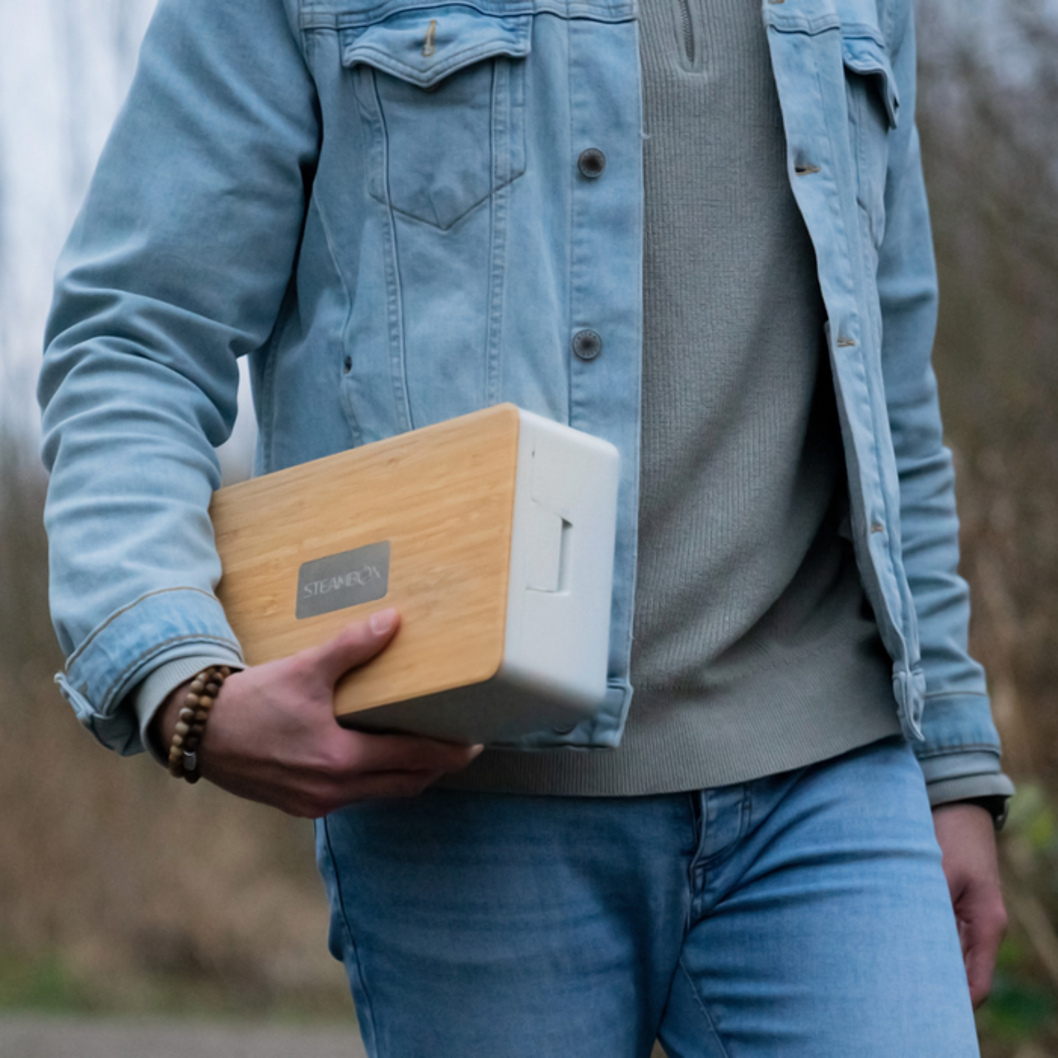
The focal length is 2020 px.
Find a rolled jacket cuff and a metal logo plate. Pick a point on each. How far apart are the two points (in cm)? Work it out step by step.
Rolled jacket cuff: pixel (139, 658), depth ≈ 126.0 cm
Metal logo plate: pixel (343, 581), depth ≈ 127.6 cm
Difference in the image plane ≈ 13.4 cm
Depth difference = 127.6 - 126.0 = 1.6 cm
Straight-line distance = √(difference in the image plane² + depth difference²) = √(13.4² + 1.6²) = 13.5 cm
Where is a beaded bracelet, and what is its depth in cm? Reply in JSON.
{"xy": [195, 721], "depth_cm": 123.7}
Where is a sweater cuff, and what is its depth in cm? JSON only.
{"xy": [170, 683], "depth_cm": 125.0}
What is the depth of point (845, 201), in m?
1.467
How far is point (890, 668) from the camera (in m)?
1.486
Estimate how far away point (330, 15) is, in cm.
140.1
